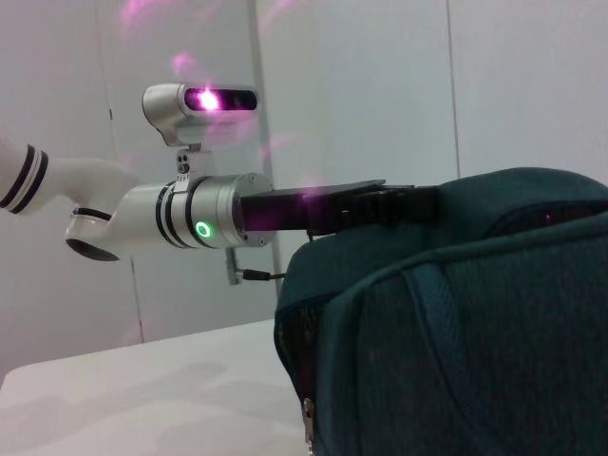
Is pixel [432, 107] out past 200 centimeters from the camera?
nope

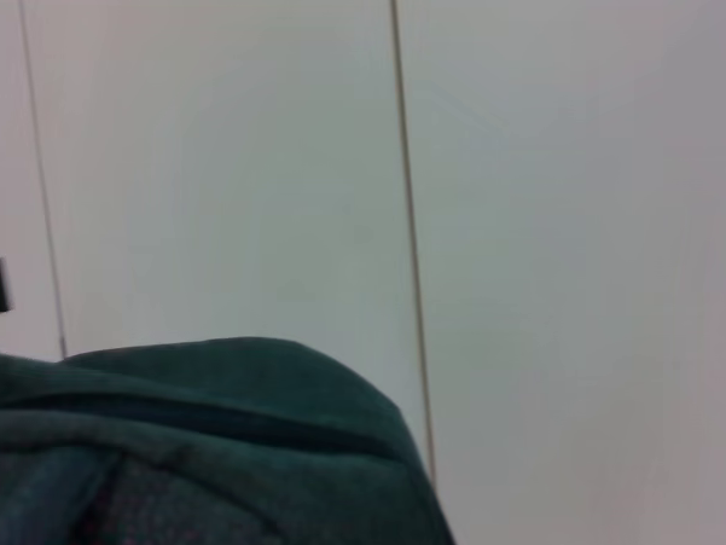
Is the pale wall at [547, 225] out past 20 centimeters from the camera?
yep

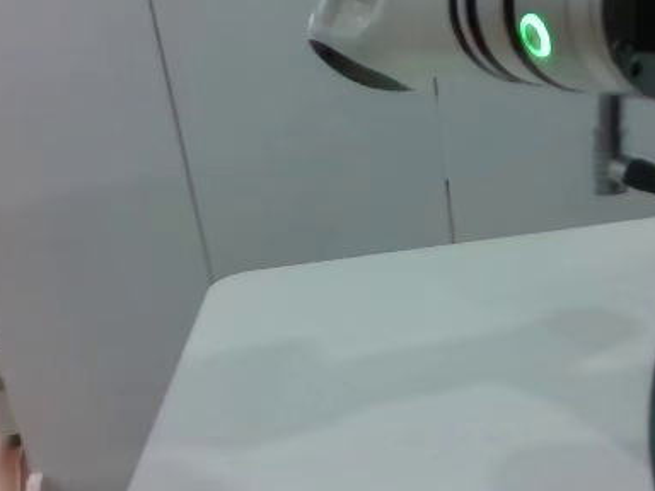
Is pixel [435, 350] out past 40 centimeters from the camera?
yep

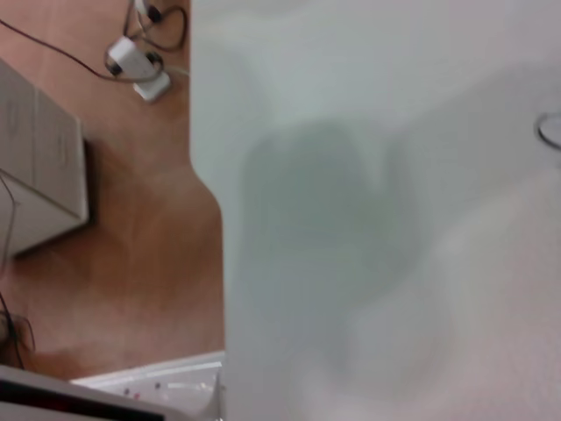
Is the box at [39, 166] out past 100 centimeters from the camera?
yep

